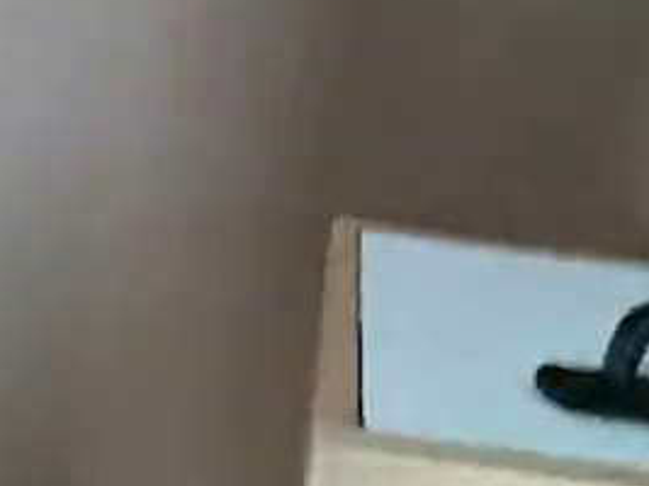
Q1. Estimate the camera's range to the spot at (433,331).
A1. ~12.5 inches

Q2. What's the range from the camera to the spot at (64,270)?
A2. ~17.7 inches

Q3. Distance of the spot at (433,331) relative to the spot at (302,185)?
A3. ~5.3 inches

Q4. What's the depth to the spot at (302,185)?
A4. ~17.0 inches

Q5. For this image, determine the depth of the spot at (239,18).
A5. ~16.2 inches

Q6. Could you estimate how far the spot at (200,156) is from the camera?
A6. ~16.9 inches

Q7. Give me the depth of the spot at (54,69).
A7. ~16.6 inches

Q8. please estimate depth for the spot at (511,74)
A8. ~16.3 inches

